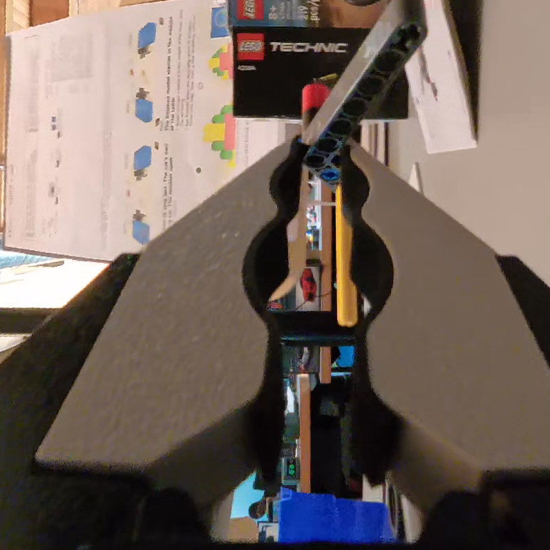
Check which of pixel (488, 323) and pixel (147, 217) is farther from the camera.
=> My answer is pixel (147, 217).
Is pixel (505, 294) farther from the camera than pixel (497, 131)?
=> No
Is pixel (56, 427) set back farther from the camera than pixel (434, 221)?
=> No
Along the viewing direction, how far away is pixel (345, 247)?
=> The depth is 0.135 m.
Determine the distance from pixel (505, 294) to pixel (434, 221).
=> My estimate is 0.021 m.
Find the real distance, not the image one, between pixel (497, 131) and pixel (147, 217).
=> Close to 0.436 m.
